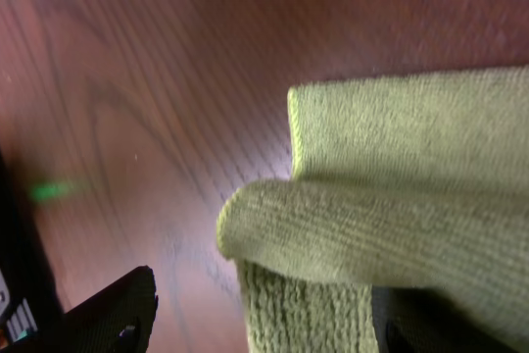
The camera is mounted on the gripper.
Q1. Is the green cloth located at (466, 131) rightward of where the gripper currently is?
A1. Yes.

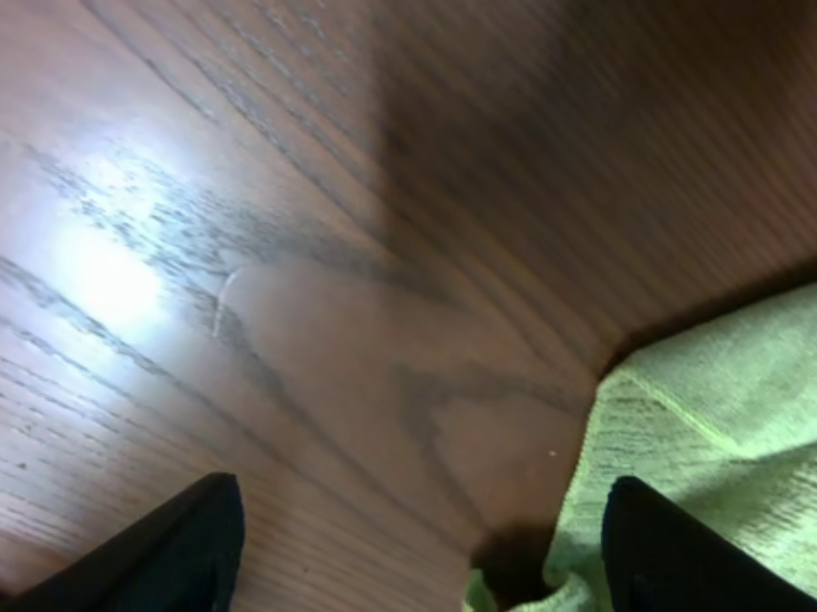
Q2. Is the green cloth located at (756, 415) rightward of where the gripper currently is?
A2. Yes.

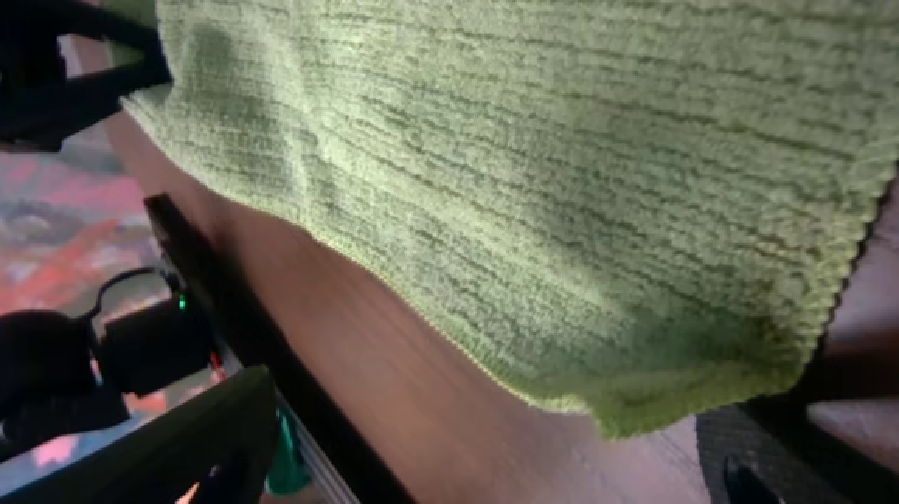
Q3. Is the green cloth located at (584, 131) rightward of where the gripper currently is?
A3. Yes.

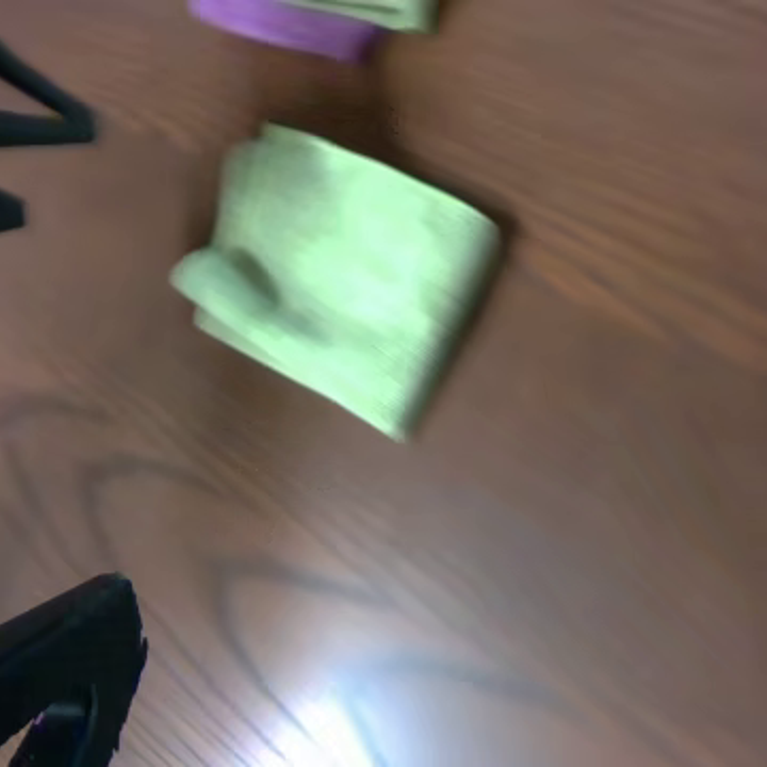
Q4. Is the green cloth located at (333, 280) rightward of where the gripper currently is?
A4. No.

